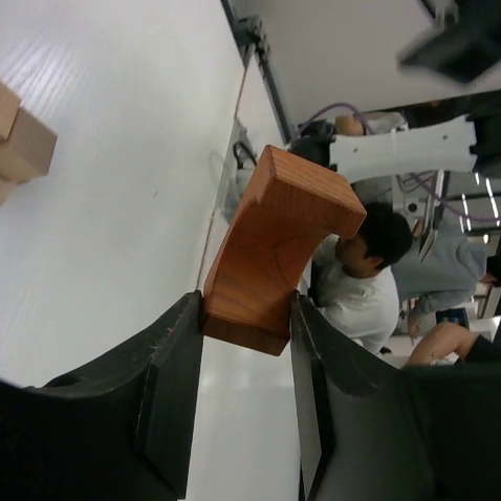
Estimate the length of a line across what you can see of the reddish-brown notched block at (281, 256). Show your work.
Physical size ≈ 6.4 cm
Endpoints: (242, 345), (321, 167)
Apparent size = √((321 − 242)² + (345 − 167)²) = 195 px
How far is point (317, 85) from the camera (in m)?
0.989
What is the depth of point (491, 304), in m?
4.743
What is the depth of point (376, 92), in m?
0.986
